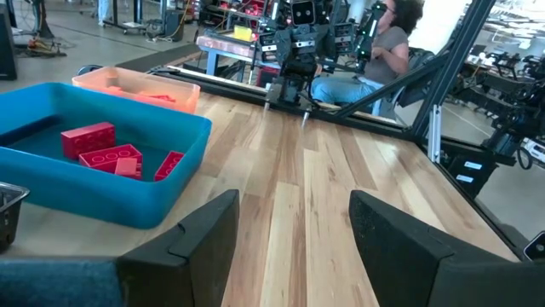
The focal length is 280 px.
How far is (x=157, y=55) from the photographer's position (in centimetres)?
420.6

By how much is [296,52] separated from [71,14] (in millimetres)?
6145

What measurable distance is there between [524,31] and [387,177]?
3.43 metres

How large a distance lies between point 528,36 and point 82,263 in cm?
391.3

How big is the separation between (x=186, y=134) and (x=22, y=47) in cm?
392.5

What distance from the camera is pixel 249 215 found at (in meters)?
0.35

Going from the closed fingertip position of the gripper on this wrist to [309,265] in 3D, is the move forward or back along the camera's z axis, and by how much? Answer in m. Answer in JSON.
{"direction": "forward", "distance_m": 0.193}

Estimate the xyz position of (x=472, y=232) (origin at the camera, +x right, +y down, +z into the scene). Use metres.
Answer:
(0.315, 0.121, 0.434)

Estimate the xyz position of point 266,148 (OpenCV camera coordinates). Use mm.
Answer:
(-14, -14, 530)

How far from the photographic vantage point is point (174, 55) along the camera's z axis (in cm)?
441.1

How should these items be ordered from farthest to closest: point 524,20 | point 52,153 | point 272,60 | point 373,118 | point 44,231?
point 524,20 > point 373,118 > point 272,60 > point 52,153 > point 44,231

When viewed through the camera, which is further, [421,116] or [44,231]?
[421,116]

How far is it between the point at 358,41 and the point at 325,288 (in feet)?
1.49

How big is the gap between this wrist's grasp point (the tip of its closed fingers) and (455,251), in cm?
5.7

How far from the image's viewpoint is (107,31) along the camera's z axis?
4.60 m

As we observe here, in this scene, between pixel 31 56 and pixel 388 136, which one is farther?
pixel 31 56

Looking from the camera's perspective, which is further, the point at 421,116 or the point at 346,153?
the point at 421,116

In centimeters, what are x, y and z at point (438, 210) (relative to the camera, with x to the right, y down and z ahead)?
(28.2, 9.3, 47.1)

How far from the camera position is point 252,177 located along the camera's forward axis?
0.43m

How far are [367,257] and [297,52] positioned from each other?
1.736 ft

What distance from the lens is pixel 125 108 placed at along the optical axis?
1.381 ft

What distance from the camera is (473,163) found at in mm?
783

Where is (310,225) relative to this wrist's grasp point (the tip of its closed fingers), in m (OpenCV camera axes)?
(0.037, 0.072, 0.253)

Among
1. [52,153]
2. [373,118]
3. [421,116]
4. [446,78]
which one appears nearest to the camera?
[52,153]

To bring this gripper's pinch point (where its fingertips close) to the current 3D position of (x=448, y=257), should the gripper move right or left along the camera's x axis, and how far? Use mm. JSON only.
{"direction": "right", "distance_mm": 27}

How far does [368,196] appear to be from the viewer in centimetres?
9.8

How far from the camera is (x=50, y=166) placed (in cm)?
25.2
